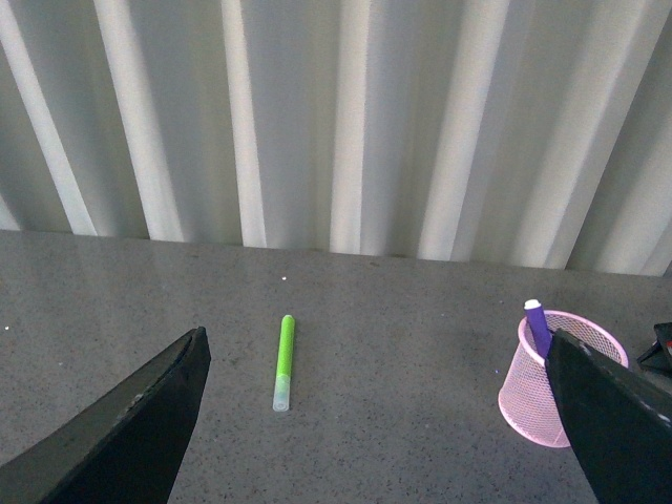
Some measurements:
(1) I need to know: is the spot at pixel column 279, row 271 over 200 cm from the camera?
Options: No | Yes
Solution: No
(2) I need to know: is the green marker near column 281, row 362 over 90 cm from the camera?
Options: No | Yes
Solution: No
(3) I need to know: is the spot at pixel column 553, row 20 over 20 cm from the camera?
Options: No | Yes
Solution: Yes
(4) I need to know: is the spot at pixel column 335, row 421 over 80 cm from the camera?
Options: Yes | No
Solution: No
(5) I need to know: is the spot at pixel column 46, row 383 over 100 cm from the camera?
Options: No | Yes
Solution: No
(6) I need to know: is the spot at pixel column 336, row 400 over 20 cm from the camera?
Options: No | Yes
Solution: Yes
